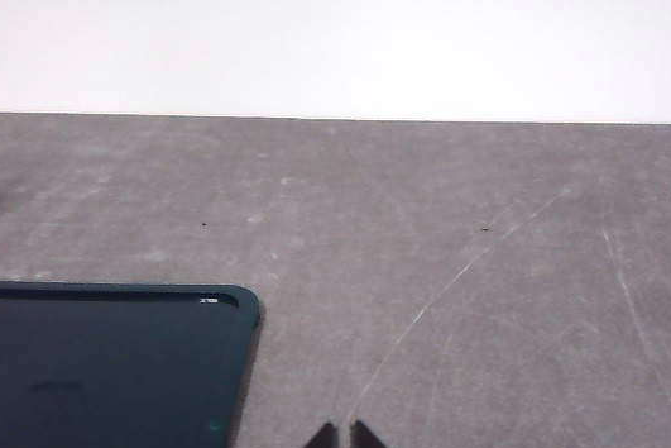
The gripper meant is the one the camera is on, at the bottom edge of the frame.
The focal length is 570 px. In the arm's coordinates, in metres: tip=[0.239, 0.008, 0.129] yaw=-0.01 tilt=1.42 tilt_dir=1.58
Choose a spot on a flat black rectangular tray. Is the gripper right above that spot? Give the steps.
Flat black rectangular tray: pixel (80, 394)
Going straight down, the gripper lands: below the picture
Gap right in the picture ≈ -0.139 m
Gap up in the picture ≈ 0.138 m
Picture right, in the arm's axes = (cos(yaw), sin(yaw)) = (cos(-0.01), sin(-0.01)) = (1.000, -0.010)
Picture up, in the arm's axes = (-sin(yaw), cos(yaw)) = (0.010, 1.000)
Move = gap right × picture right + gap up × picture up = -0.139 × (1.000, -0.010) + 0.138 × (0.010, 1.000) = (-0.138, 0.139) m
Target = tip + move = (0.239, 0.008) + (-0.138, 0.139) = (0.101, 0.147) m
Distance to move = √((-0.138)² + 0.139²) = 0.196 m
Lined up (within 0.02 m)? 0.196 ≥ 0.02, so no
